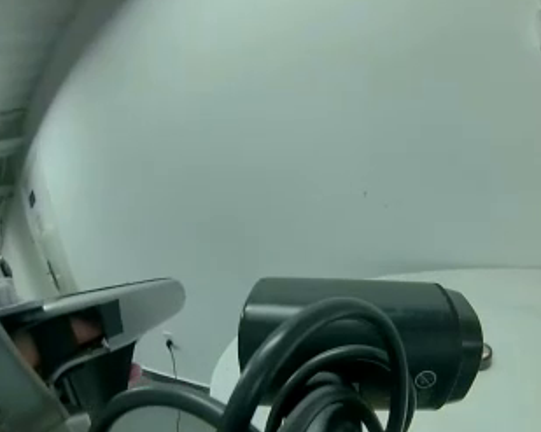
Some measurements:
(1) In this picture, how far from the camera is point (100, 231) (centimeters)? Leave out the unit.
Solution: 155.3
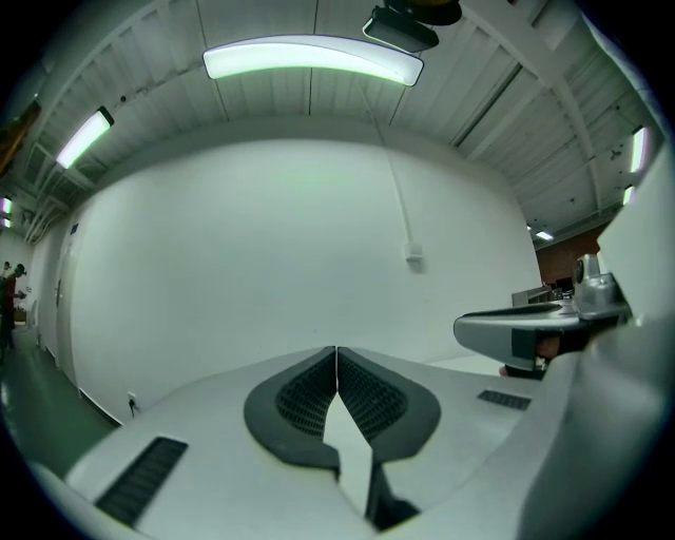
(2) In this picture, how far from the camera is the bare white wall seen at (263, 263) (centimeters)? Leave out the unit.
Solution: 68.8
